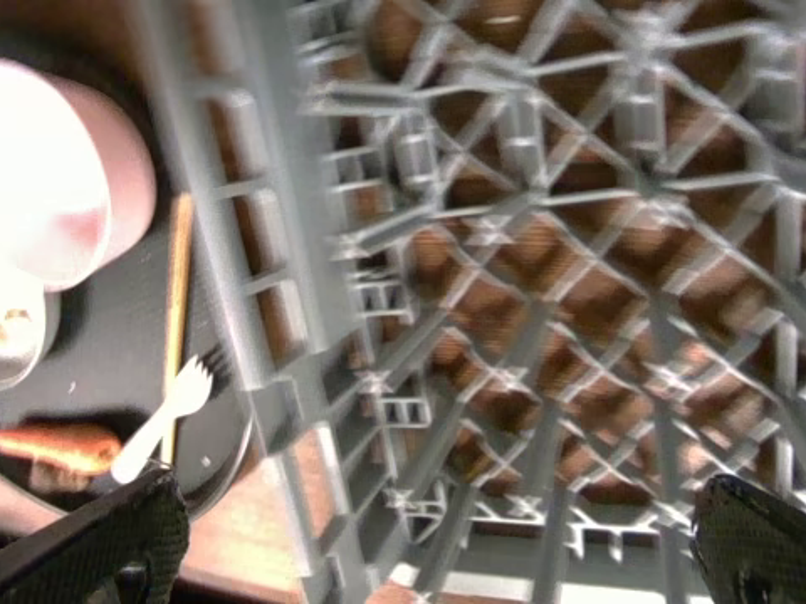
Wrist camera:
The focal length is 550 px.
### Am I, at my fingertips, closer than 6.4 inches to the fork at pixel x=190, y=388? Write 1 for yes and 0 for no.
0

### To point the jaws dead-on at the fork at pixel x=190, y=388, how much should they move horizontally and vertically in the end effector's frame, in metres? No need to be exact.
To line the gripper up with the fork at pixel x=190, y=388 in its own frame, it should move 0.17 metres left and 0.13 metres down.

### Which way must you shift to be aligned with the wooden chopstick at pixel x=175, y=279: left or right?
Pretty sure it's left.

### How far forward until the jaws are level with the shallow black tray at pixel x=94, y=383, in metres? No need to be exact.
Still 0.27 metres.

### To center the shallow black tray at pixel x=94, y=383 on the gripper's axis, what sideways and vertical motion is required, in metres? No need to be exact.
It's 0.26 metres left and 0.15 metres down in the gripper's frame.

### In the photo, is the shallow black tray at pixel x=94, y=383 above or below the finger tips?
The shallow black tray at pixel x=94, y=383 appears above the finger tips in the photo.

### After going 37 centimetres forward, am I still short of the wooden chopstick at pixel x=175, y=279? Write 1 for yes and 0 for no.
0

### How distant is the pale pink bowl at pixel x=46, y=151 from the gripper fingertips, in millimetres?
The gap is 368 millimetres.

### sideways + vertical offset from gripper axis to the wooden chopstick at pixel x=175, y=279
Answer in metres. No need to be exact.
The in-plane displacement from the gripper axis to the wooden chopstick at pixel x=175, y=279 amounts to 0.17 metres left and 0.06 metres down.

